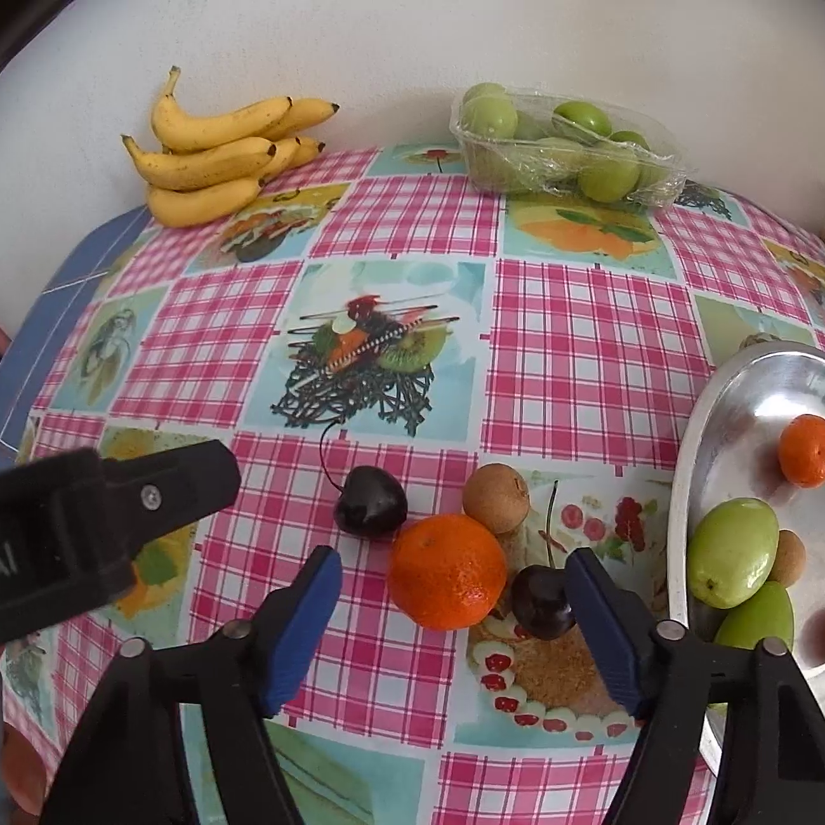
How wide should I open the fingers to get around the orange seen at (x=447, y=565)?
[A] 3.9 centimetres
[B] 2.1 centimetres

[A]

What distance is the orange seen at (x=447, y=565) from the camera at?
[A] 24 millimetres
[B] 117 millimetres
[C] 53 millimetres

[B]

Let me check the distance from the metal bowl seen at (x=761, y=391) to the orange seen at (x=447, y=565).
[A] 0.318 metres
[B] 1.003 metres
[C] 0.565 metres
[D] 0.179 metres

[D]

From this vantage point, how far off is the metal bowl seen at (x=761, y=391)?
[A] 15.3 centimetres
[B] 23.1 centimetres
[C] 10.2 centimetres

[A]

